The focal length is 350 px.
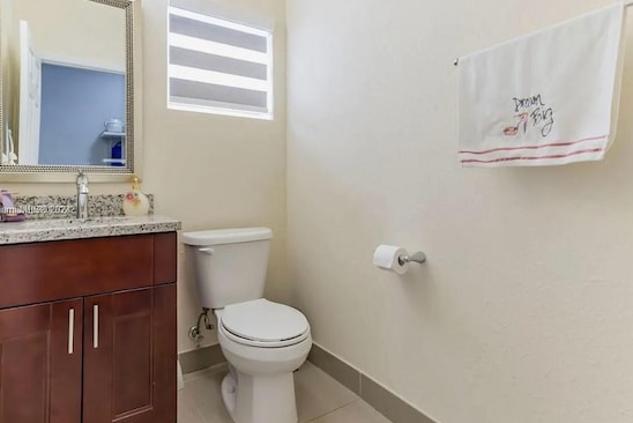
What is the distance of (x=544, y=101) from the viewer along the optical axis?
969mm

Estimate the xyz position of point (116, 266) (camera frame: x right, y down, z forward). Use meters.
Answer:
(-0.71, 0.19, 1.21)

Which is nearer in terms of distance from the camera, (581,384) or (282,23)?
(581,384)

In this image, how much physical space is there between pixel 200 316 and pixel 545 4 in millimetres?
1942

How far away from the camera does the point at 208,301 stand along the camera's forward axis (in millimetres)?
1718

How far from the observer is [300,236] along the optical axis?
211cm

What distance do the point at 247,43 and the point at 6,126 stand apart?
1.30 m

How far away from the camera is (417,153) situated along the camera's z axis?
4.65ft

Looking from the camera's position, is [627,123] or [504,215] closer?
[627,123]

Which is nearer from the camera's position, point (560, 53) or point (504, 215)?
point (560, 53)

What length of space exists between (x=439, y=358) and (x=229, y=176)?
138cm

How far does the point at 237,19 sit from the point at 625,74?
5.93ft

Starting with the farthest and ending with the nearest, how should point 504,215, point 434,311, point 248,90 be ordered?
point 248,90, point 434,311, point 504,215

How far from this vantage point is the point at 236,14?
78.6 inches

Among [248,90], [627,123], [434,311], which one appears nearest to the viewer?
[627,123]

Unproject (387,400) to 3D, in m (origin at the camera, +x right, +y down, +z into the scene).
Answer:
(0.31, 0.83, 1.57)

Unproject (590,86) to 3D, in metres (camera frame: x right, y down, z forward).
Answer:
(0.66, -0.30, 0.89)

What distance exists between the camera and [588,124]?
89 cm

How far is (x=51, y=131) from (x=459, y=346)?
1893 millimetres

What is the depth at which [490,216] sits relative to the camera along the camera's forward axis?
1203 mm

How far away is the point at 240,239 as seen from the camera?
1.75 meters

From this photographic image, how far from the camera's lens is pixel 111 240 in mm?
1196

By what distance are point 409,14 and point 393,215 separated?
0.81 meters
